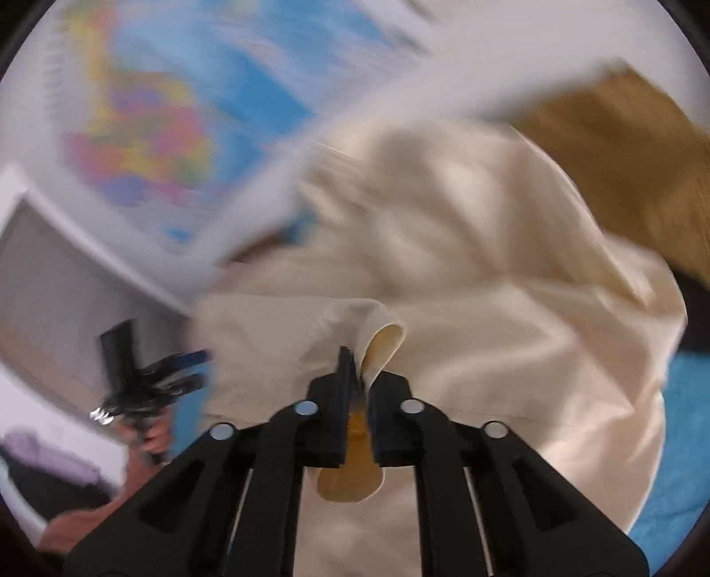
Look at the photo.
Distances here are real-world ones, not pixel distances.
The distance of the spot at (x=383, y=445) from the spot at (x=164, y=103) is about 51.6 centimetres.
In this image, the depth of the spot at (x=126, y=358) is roughly 25.4 centimetres.
The range from the camera to the spot at (x=121, y=310) is 97.3 centimetres.
The spot at (x=383, y=445) appears at a camera distance of 6.6 centimetres.
The camera sees the spot at (x=164, y=103) at a depth of 27.7 centimetres.
Between the spot at (x=179, y=385) and the spot at (x=168, y=341), the more distant from the lens is the spot at (x=168, y=341).
The vector from the spot at (x=126, y=358) to the spot at (x=292, y=448) has a length of 34.7 centimetres.
The camera is separated from the spot at (x=292, y=448) by 6.1 centimetres.
